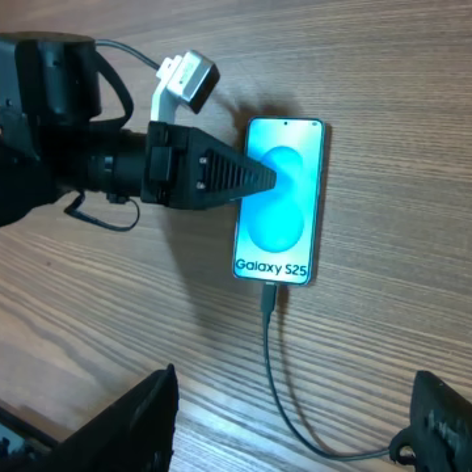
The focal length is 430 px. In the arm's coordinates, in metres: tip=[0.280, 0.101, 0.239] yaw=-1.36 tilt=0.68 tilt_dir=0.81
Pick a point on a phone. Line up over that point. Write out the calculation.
Phone: pixel (285, 143)
Going straight down, the gripper lands at: (435, 317)
Gap right in the image: about -0.122 m
Gap up in the image: about 0.149 m
Image right, in the arm's axes = (cos(yaw), sin(yaw)) = (cos(-1.36), sin(-1.36)) = (0.209, -0.978)
Image up, in the arm's axes = (-sin(yaw), cos(yaw)) = (0.978, 0.209)
Move = gap right * image right + gap up * image up = -0.122 * (0.209, -0.978) + 0.149 * (0.978, 0.209) = (0.120, 0.150) m
New position = tip + move = (0.280, 0.101) + (0.120, 0.150) = (0.400, 0.251) m
Distance to move = sqrt(0.120^2 + 0.150^2) = 0.192 m
Lined up before the move (within 0.02 m)? 0.192 >= 0.02, so no
